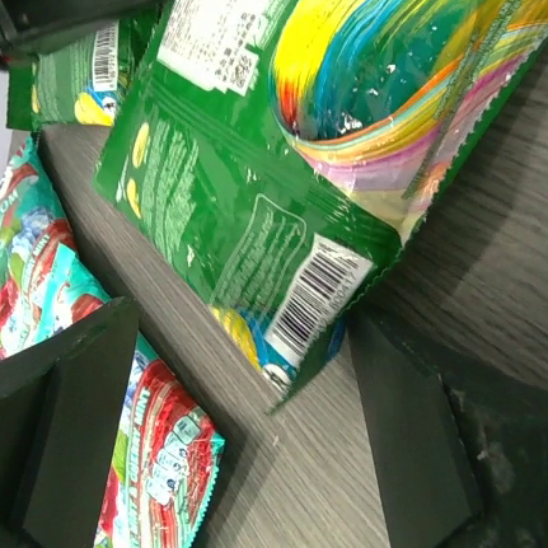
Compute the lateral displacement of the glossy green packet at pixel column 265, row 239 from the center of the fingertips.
Right: 0.7 centimetres
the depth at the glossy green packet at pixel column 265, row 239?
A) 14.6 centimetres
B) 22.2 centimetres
A
